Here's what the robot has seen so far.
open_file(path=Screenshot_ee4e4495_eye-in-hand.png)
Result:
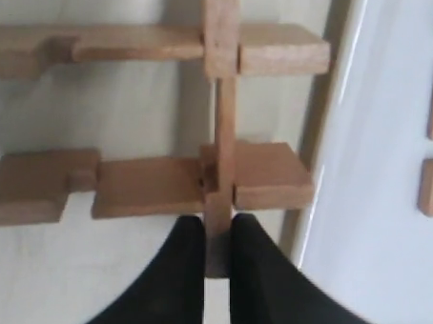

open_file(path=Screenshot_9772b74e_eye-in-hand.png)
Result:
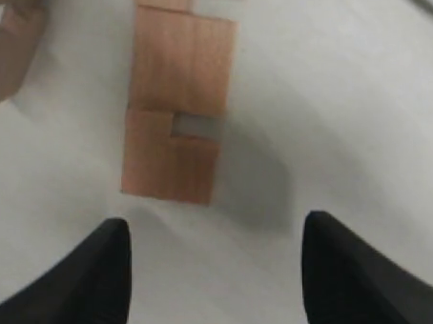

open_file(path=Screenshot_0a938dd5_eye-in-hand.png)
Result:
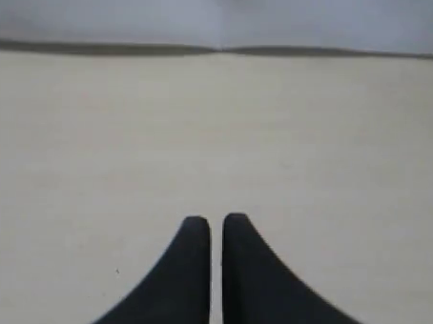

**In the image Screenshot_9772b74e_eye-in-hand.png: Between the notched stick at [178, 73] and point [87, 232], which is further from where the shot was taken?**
point [87, 232]

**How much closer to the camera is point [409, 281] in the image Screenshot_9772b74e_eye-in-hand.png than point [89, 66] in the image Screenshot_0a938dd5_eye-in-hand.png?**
56 cm

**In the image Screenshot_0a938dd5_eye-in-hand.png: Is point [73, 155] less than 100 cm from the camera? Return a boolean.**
true

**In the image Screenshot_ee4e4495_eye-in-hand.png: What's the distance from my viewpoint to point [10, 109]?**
12 cm

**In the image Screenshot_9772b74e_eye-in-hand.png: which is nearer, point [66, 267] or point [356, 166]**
point [66, 267]

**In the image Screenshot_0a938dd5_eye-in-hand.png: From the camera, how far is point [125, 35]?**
65 cm

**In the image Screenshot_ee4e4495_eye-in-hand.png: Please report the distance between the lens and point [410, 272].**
17 cm

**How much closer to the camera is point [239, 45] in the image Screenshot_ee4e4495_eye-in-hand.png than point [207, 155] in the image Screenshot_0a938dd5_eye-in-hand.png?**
45 cm

